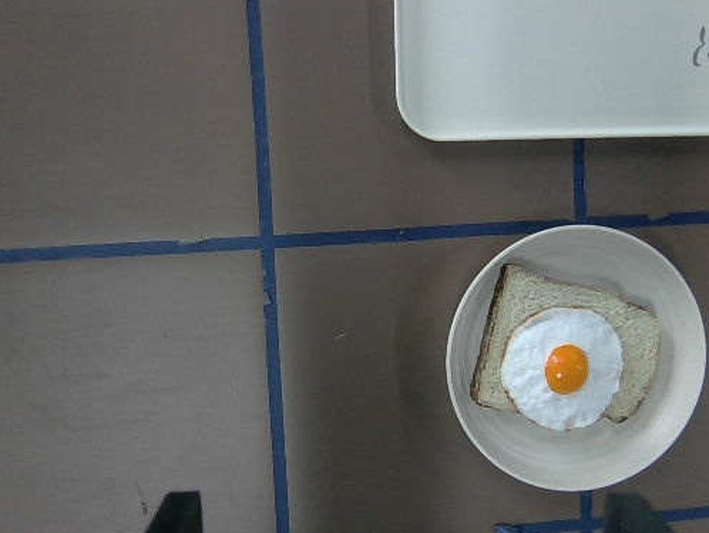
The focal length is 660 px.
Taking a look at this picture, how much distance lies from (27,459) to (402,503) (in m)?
0.281

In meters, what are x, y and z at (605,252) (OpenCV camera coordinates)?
(0.188, -0.010, 0.495)

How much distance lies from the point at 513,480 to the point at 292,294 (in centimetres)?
22.6

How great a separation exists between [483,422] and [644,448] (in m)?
0.126

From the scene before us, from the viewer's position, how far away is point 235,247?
48.5 centimetres

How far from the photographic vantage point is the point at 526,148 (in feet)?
1.645

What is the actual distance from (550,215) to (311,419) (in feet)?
0.784

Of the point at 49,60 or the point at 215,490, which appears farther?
the point at 215,490

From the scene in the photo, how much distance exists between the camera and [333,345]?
49.6cm

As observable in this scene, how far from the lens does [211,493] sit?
494 millimetres

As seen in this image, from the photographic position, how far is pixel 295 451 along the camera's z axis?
49.8 cm

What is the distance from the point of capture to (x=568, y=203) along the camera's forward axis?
50.8 cm

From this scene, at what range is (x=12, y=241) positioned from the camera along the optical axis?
1.539ft

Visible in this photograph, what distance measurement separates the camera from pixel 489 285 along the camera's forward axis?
48.9cm

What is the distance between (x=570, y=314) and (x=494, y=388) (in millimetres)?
78

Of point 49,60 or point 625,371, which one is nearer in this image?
point 49,60

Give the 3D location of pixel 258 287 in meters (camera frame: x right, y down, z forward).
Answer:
(-0.071, 0.015, 0.488)

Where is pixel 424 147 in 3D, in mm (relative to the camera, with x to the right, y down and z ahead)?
(52, -89, 494)

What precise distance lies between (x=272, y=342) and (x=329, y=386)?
5.5 cm

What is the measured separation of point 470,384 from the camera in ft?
1.616

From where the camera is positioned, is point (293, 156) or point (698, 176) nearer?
point (293, 156)
